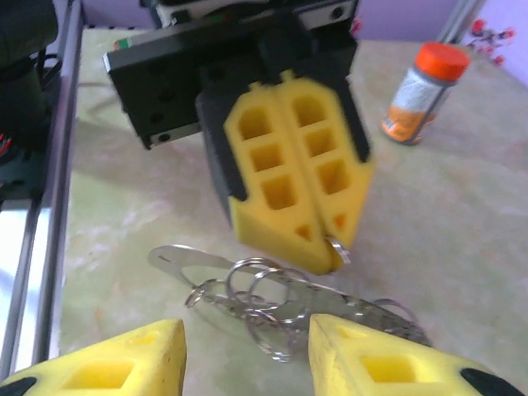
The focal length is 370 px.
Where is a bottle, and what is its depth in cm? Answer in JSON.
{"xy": [440, 63], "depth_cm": 37.5}
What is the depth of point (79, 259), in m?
0.28
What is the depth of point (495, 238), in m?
0.36
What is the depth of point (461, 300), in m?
0.31
